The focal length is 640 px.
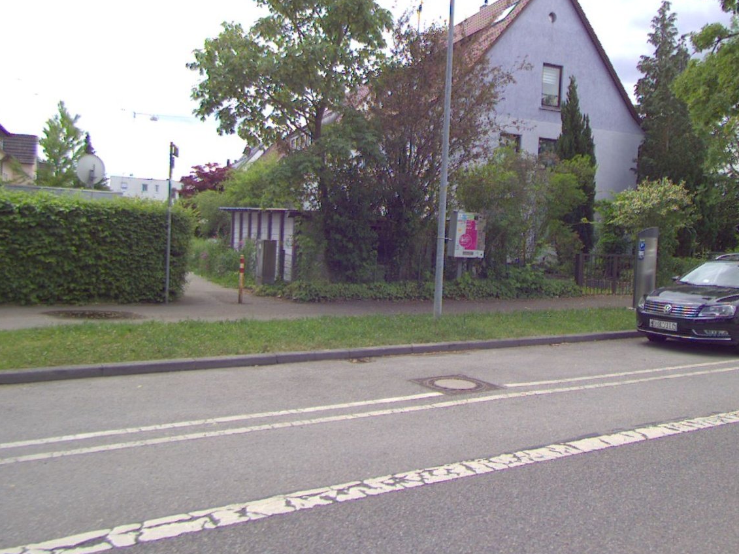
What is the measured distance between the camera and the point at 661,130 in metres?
27.5

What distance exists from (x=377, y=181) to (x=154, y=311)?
5734 millimetres

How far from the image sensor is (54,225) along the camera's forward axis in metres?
10.8

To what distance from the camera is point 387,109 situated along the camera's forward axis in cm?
1400

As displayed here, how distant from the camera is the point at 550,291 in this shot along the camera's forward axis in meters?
16.7

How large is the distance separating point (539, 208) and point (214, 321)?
11.0 metres

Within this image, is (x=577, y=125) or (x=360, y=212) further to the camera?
(x=577, y=125)

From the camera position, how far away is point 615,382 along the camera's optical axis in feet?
23.7

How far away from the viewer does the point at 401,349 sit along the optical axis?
8.76 m

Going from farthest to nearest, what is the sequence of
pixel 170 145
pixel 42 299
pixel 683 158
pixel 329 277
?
pixel 683 158
pixel 329 277
pixel 170 145
pixel 42 299

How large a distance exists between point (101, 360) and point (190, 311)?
3676 mm

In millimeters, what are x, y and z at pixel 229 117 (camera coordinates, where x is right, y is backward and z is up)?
(-2878, -13069, 3151)

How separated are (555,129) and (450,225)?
32.6 feet

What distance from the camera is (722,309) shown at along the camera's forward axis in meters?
9.69

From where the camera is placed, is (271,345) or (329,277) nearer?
(271,345)

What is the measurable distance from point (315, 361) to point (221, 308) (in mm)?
3824

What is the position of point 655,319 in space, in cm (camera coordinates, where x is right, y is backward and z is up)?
(453, -1024, -64)

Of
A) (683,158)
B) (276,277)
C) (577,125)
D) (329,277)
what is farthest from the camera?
(683,158)

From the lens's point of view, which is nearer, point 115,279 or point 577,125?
point 115,279

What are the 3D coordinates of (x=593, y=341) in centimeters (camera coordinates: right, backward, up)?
(353, -1019, -97)

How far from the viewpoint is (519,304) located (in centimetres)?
1285

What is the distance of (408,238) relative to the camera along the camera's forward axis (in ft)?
49.3

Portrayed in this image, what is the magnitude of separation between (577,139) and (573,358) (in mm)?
15544
